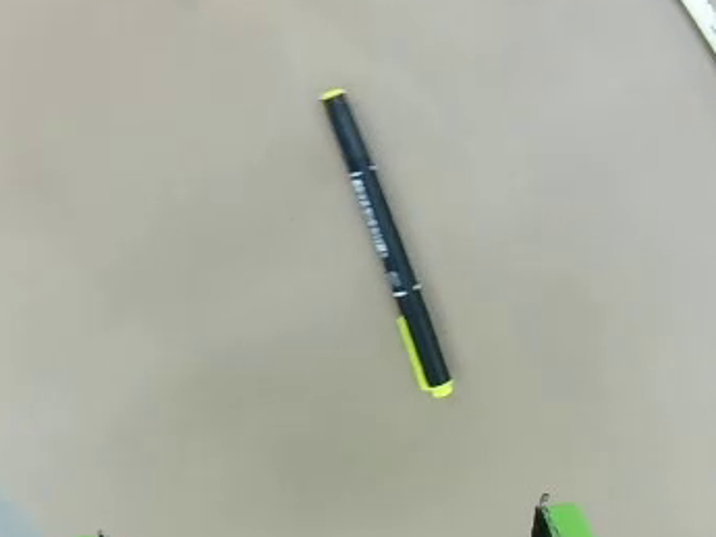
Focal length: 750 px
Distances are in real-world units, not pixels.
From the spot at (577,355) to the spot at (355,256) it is 4.1 inches.
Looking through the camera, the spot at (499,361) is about 12.5 inches away.
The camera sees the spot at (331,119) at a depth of 11.8 inches.
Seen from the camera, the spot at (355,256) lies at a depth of 12.3 inches.
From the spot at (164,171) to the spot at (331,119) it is 2.9 inches.
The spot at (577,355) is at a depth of 12.4 inches.
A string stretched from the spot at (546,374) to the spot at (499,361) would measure 0.9 inches.
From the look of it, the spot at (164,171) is 12.3 inches from the camera.
